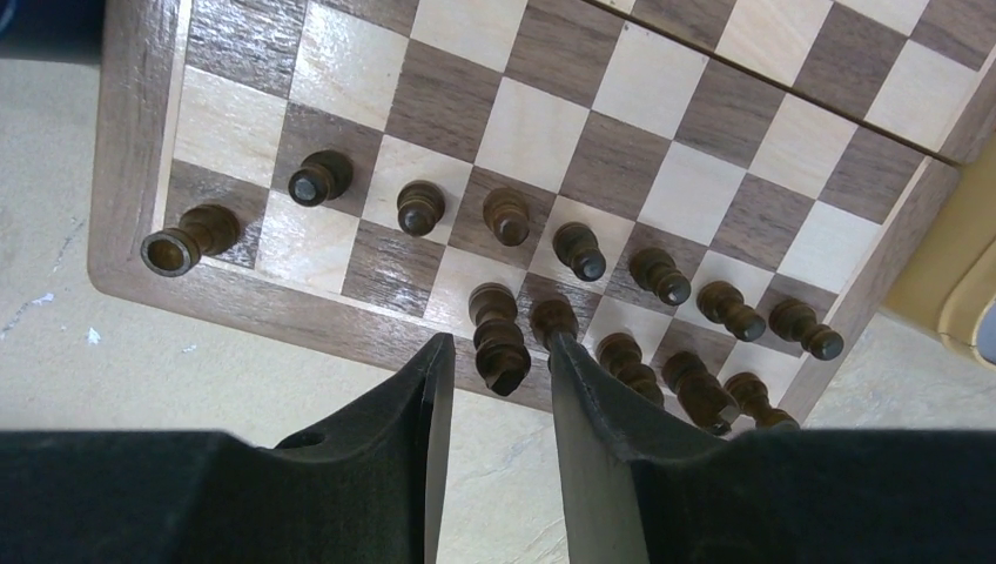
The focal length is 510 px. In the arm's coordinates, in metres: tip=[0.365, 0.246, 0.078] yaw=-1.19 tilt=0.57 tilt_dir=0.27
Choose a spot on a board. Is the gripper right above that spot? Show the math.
Board: at (475, 96)
Where the gripper would land: (497, 308)
Gap right in the picture: about -0.006 m
Gap up in the picture: about 0.068 m
Picture right, in the arm's axes = (cos(yaw), sin(yaw)) = (cos(-1.19), sin(-1.19)) = (0.372, -0.928)
Picture up, in the arm's axes = (-sin(yaw), cos(yaw)) = (0.928, 0.372)
Move = gap right * picture right + gap up * picture up = -0.006 * (0.372, -0.928) + 0.068 * (0.928, 0.372) = (0.061, 0.031) m
New position = tip + move = (0.365, 0.246) + (0.061, 0.031) = (0.426, 0.277) m
Length of the move = sqrt(0.061^2 + 0.031^2) = 0.068 m
Lined up (within 0.02 m)? 0.068 >= 0.02, so no
